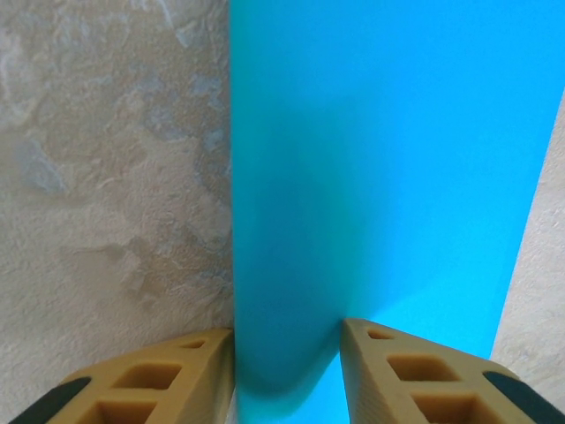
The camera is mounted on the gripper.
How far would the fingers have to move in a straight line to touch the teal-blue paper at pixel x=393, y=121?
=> about 6.2cm
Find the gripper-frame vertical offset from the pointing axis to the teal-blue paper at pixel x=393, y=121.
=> up 5.6cm
